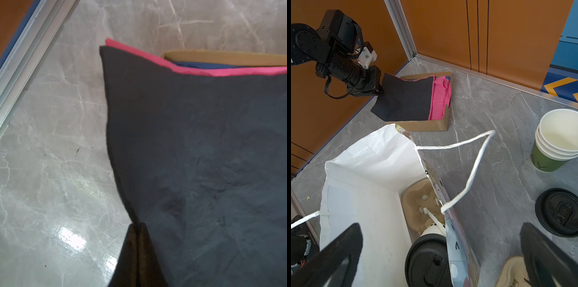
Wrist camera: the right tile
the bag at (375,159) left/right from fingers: Left: 110 mm.
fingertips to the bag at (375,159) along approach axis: 162 mm.
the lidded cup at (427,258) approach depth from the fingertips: 76 mm.
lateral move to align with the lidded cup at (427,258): Left: 21 mm.
